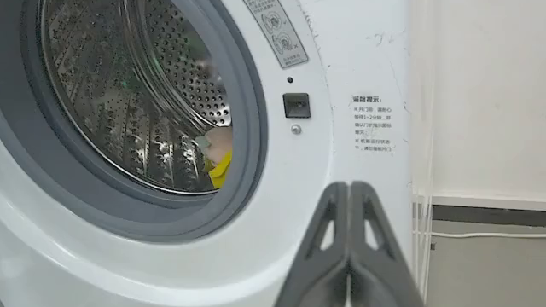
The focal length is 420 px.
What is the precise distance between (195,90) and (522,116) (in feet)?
2.02

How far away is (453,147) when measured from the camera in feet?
2.76

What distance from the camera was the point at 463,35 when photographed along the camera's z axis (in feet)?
2.45

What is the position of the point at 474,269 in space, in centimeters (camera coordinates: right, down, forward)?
(39.8, 23.2, 77.6)

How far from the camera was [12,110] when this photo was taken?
0.52 meters

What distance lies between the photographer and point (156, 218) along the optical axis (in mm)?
512

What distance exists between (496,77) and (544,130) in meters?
0.15

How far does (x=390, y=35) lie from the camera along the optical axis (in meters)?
0.29

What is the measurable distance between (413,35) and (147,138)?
478mm

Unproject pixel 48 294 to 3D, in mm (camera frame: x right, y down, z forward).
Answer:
(-308, 196, 617)

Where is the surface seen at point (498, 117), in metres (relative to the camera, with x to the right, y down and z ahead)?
(0.445, -0.074, 0.778)

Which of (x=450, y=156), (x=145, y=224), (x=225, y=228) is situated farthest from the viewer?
(x=450, y=156)

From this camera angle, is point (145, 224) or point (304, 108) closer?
point (304, 108)

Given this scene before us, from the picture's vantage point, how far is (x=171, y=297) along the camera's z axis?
52.9cm

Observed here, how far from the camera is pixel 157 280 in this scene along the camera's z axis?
541 mm

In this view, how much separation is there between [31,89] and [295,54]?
1.207 feet

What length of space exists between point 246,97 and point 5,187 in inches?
14.85

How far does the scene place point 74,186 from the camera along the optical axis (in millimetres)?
544

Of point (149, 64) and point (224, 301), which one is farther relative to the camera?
point (149, 64)

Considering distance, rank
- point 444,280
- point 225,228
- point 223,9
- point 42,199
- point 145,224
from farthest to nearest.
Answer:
point 444,280, point 42,199, point 145,224, point 225,228, point 223,9

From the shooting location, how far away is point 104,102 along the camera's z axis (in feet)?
2.08

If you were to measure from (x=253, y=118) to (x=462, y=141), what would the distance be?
606mm

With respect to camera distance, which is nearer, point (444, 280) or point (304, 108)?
point (304, 108)
